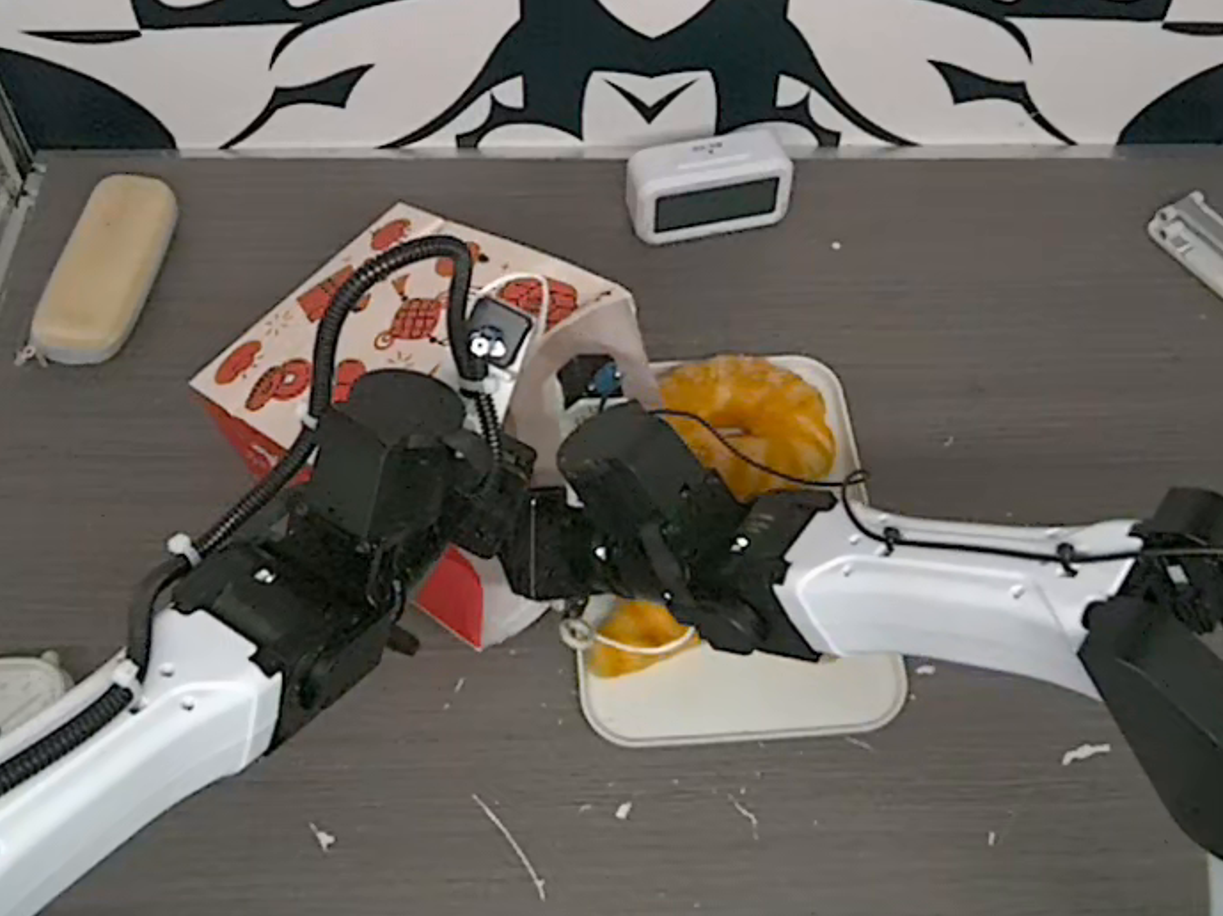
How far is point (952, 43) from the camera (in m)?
1.189
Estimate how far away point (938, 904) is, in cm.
83.3
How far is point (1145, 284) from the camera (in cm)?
115.6
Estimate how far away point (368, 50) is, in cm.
118.4
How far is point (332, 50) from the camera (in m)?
1.184
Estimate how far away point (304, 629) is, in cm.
59.1
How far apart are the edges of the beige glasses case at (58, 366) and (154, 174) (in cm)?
19.0
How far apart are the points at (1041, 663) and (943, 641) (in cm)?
5.1
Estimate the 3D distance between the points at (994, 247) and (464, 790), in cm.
64.0
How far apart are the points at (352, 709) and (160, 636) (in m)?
0.099
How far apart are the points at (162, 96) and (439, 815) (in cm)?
68.9
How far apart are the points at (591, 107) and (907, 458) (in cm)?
43.2
